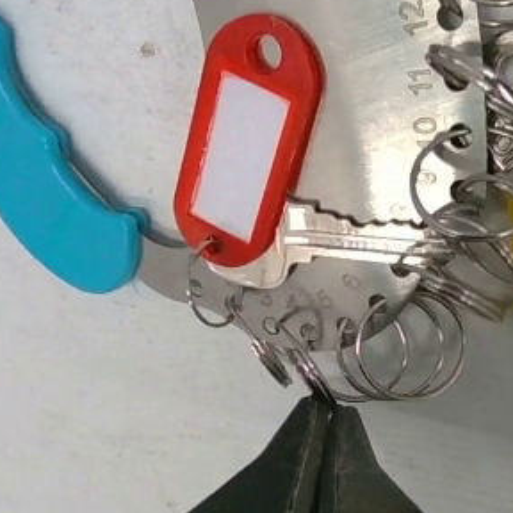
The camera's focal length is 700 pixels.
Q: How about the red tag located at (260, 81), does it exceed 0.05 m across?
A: no
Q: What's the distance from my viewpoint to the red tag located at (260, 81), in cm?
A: Around 12.1 cm.
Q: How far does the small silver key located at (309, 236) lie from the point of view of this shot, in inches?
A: The small silver key located at (309, 236) sits about 5.2 in away.
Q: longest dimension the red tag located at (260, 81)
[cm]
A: I'd guess 4.7 cm.
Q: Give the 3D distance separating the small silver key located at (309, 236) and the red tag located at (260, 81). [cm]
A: About 2.9 cm apart.
